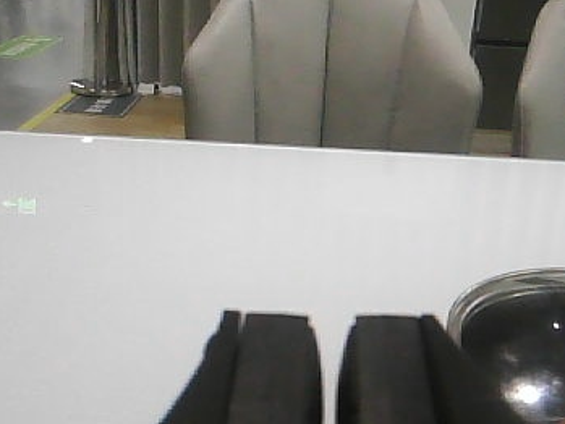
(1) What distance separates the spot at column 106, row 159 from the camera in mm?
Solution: 821 millimeters
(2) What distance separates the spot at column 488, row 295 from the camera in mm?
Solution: 391 millimeters
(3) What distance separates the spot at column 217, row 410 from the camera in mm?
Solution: 90 millimeters
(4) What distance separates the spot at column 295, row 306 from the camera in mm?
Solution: 556 millimeters
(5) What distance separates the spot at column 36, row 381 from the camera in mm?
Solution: 463 millimeters
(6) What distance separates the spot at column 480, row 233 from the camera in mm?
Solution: 690 millimeters
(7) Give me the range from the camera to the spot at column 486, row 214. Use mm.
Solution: 730 millimeters
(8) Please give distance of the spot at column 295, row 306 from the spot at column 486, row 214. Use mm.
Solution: 259 millimeters
